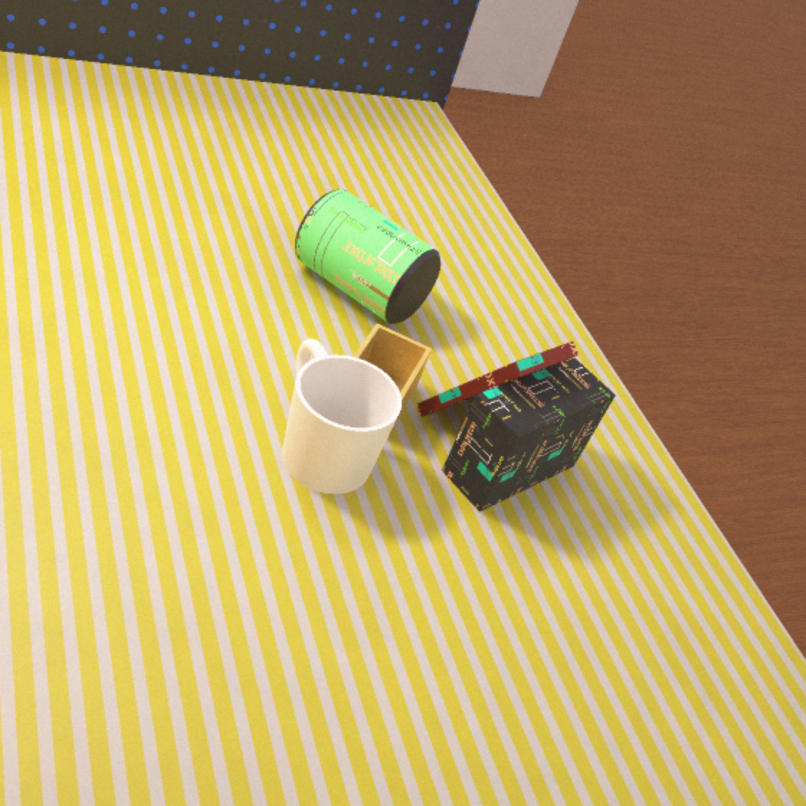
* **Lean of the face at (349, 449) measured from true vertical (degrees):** 3 deg
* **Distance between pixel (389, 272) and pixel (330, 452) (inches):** 8.1 in
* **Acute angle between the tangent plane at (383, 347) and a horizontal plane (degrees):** 90 deg
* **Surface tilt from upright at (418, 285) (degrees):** 0 deg
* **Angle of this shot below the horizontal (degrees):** 41 deg
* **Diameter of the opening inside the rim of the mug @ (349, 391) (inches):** 2.7 in
